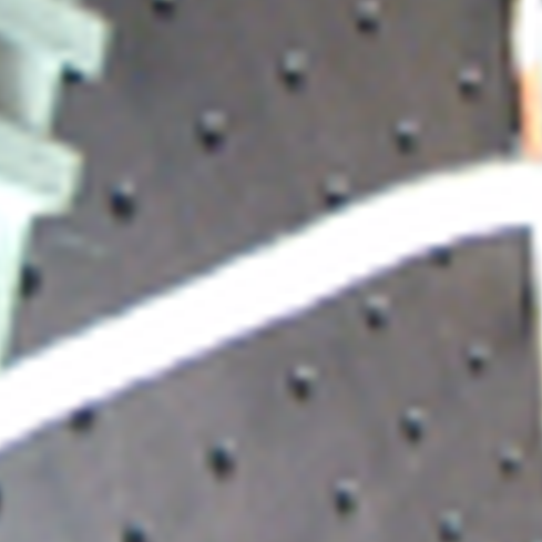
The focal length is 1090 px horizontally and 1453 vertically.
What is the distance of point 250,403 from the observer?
0.25 m

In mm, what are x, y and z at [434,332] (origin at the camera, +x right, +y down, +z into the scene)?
(42, 12, 275)

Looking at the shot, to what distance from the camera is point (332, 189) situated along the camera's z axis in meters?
0.27

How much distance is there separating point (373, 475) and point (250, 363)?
0.04 meters

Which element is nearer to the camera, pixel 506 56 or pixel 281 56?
pixel 281 56

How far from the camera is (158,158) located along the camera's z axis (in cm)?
23.6

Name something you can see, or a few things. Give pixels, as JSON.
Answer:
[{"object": "cable", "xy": [209, 322]}]

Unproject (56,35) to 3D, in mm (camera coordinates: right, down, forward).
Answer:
(-40, -33, 201)

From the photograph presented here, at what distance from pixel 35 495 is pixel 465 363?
118mm

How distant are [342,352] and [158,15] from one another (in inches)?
2.94

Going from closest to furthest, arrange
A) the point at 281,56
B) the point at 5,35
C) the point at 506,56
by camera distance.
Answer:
1. the point at 5,35
2. the point at 281,56
3. the point at 506,56

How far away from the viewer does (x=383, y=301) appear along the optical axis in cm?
26.8

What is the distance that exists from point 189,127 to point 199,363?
3.9 centimetres

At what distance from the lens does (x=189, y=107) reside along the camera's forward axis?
24.0 cm

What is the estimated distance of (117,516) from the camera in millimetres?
229

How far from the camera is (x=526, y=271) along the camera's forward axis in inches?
11.53

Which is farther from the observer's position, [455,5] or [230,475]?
[455,5]

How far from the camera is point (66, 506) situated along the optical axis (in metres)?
0.22
